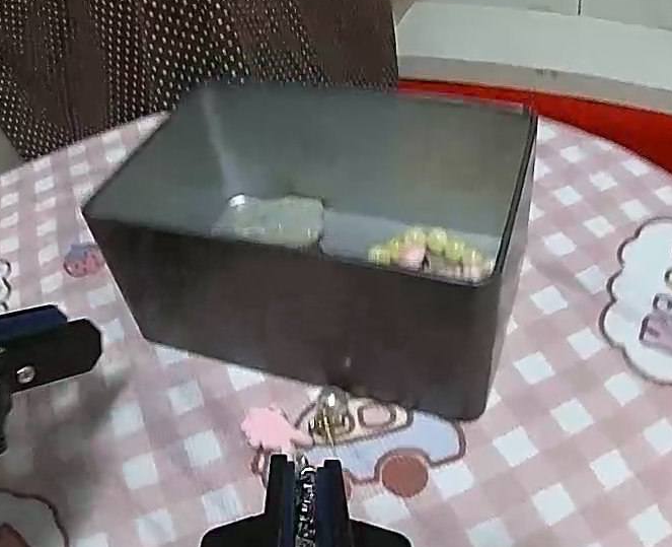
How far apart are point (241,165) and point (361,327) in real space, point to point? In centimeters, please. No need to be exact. approx 12 centimeters
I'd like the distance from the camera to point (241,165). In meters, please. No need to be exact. 0.28 meters, roughly.
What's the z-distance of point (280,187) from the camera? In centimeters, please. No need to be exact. Maybe 28 centimeters.
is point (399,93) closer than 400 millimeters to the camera yes
